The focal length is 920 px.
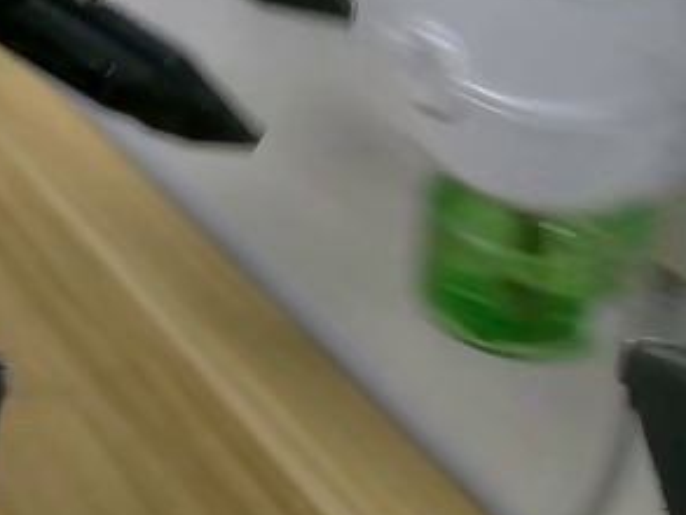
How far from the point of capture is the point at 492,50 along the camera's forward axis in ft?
0.53

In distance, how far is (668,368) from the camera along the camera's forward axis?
100 mm

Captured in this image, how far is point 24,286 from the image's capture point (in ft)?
1.42

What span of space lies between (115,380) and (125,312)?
4.2 centimetres

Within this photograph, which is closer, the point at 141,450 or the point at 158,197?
the point at 141,450

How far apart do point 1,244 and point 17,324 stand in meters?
0.06

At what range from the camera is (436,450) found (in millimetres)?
403

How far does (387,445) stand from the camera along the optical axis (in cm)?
40.2

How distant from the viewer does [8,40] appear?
0.24 metres

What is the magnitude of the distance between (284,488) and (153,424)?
0.06 meters

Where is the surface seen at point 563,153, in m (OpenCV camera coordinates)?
(0.039, -0.018, 0.168)

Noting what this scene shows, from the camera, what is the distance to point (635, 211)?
7.52 inches

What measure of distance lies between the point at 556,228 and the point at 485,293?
2.4 centimetres

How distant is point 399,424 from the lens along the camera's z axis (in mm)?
416

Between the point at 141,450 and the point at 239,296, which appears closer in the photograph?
the point at 141,450

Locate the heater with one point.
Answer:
[588, 5]

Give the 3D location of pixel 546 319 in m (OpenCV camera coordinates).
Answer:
(0.044, 0.014, 0.204)
